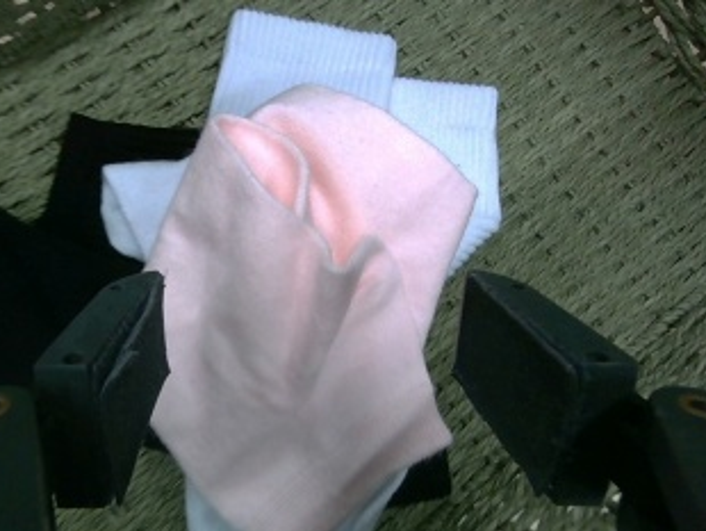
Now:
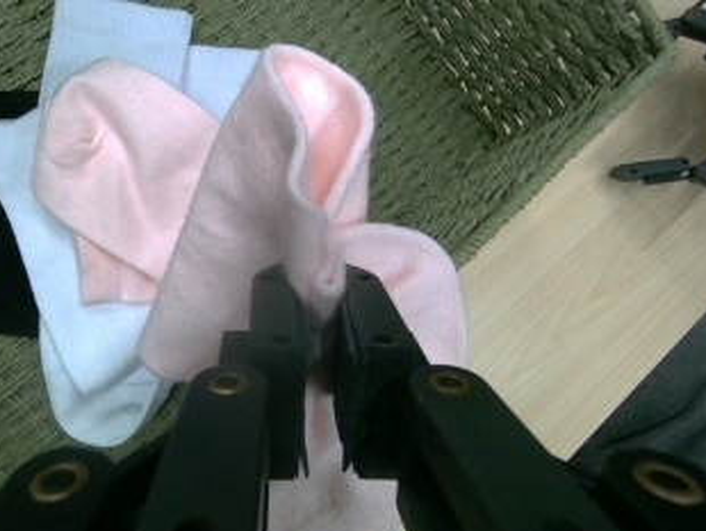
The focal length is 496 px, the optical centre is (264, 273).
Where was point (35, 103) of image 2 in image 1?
[197, 143]
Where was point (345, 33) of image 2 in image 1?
[578, 69]
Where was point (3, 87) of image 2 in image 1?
[159, 124]
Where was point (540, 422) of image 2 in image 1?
out of view
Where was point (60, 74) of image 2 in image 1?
[231, 108]
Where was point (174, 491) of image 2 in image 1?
on the gripper
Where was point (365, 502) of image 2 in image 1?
out of view
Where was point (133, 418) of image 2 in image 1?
out of view
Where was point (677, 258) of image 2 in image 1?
out of view
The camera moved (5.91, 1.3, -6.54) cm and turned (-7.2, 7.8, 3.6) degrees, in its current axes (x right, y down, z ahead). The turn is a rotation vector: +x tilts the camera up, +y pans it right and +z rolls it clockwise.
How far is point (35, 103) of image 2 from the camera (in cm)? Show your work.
Same point in image 1: (197, 143)
Lens distortion: small
Without the rotation = (197, 143) rotated by (7.2, -7.8, -3.6) degrees = (111, 76)
Disparity in x = 111 − 35 = 76 px
Pixels from centre = 111 − 264 = -153 px
Depth = (focal length × move right − pixels from centre × move ahead) / disparity = (496 × 5.91 − (-153) × (-6.54)) / 76 = (2931.36 − 1000.62) / 76 = 1930.74 / 76 = 25.4 cm
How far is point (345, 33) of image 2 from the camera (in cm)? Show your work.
Same point in image 1: (578, 69)
Lens distortion: small
Without the rotation = (578, 69) rotated by (7.2, -7.8, -3.6) degrees = (491, -7)
Disparity in x = 491 − 345 = 146 px
Pixels from centre = 491 − 264 = 227 px
Depth = (focal length × move right − pixels from centre × move ahead) / disparity = (496 × 5.91 − 227 × (-6.54)) / 146 = (2931.36 − (-1484.58)) / 146 = 4415.94 / 146 = 30.2 cm
